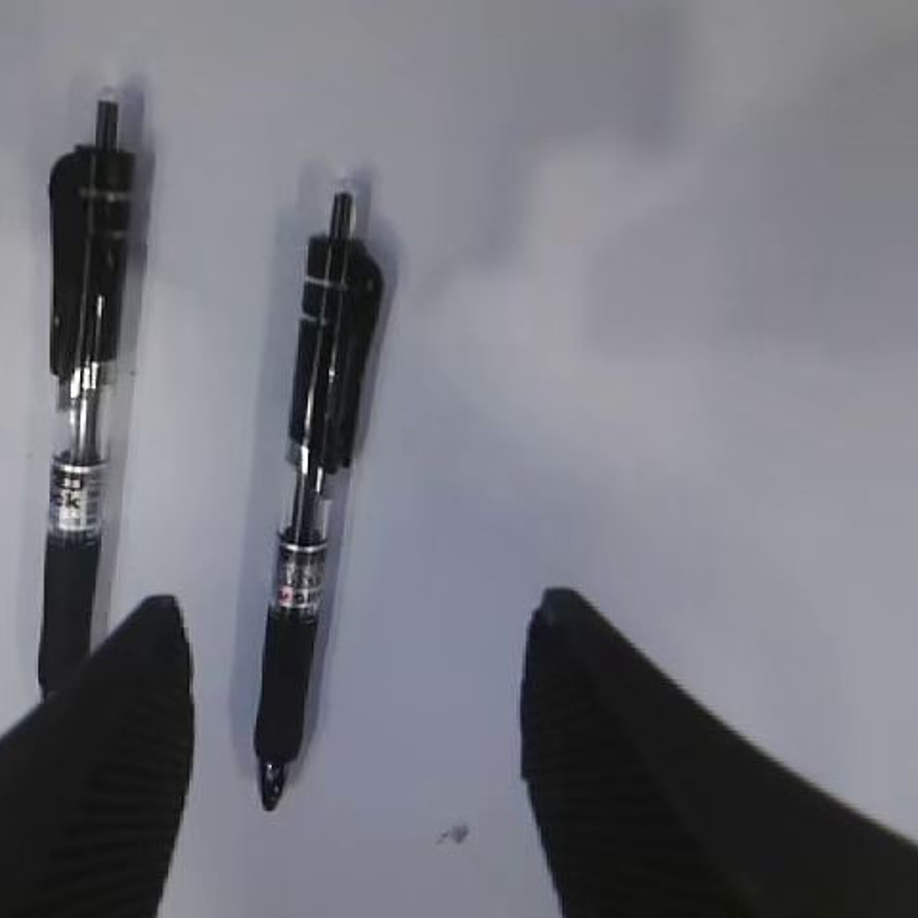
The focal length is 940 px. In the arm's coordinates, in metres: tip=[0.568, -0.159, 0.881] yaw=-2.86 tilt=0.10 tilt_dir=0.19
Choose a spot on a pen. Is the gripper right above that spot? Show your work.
Pen: at (341, 306)
Where the gripper would land: (381, 376)
Error right in the image ≈ -0.007 m
Error up in the image ≈ 0.018 m
Image right, in the arm's axes = (cos(yaw), sin(yaw)) = (cos(-2.86), sin(-2.86)) = (-0.961, -0.278)
Image up, in the arm's axes = (-sin(yaw), cos(yaw)) = (0.278, -0.961)
Move = error right × image right + error up × image up = -0.007 × (-0.961, -0.278) + 0.018 × (0.278, -0.961) = (0.012, -0.015) m
New position = tip + move = (0.568, -0.159) + (0.012, -0.015) = (0.580, -0.174) m
Distance to move = √(0.012² + (-0.015)²) = 0.019 m
Lined up (within 0.02 m)? 0.019 < 0.02, so yes
